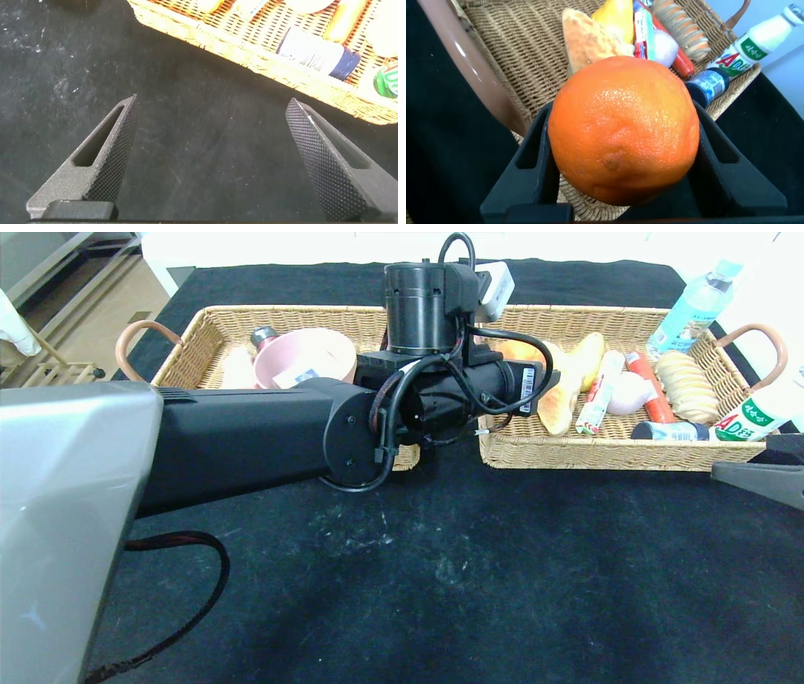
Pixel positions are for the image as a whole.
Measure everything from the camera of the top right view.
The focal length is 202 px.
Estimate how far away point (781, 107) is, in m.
0.43
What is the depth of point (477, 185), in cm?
17.6
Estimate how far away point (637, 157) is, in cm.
7.0
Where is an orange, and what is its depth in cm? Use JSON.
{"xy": [624, 127], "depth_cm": 7.0}
